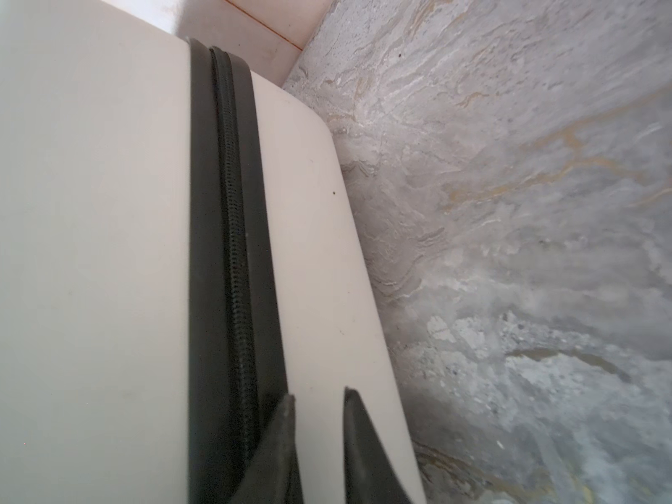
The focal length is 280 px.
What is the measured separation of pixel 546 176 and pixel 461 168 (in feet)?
0.126

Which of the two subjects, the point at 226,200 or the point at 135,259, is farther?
the point at 226,200

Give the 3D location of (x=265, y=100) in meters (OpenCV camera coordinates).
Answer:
(-0.044, -0.086, 0.166)

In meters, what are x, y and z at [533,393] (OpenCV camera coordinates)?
(0.087, 0.059, 0.134)

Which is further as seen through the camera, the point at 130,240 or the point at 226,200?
the point at 226,200

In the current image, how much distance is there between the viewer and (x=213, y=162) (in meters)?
0.119

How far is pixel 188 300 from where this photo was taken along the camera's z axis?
0.092 metres

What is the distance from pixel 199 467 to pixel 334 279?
87 millimetres

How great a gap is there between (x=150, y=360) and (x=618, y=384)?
6.51 inches

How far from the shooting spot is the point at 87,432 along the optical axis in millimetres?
66

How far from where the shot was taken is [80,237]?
0.081 metres

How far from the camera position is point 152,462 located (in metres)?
0.072

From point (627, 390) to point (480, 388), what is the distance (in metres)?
0.052

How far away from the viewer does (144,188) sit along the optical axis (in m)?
0.099

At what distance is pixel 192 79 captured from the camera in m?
0.133

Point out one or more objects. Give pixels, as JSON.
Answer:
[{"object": "black zipper band", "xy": [230, 261]}]

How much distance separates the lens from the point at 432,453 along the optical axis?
6.53 inches
